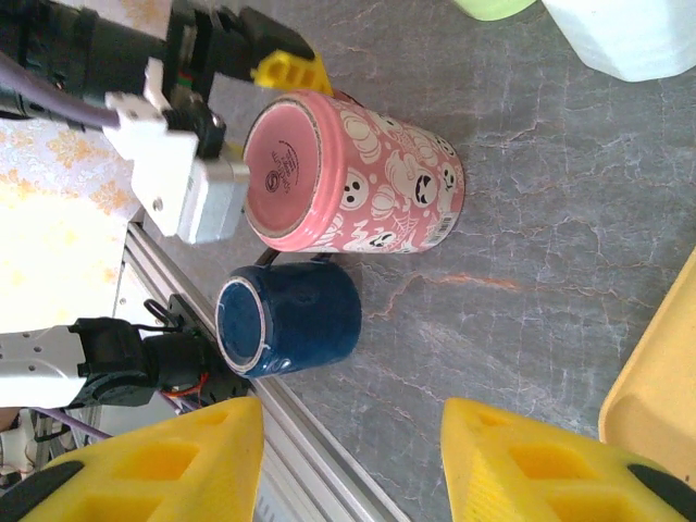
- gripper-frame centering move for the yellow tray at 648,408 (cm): right: 14.4; down: 8.3
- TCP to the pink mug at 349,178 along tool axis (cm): 13.6
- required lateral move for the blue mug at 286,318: left
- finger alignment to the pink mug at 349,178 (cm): left: 0.2; up: 1.6
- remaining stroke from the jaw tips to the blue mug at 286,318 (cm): 17.9
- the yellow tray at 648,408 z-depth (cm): 20.5
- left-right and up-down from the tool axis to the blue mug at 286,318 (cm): left: 4.6; down: 9.5
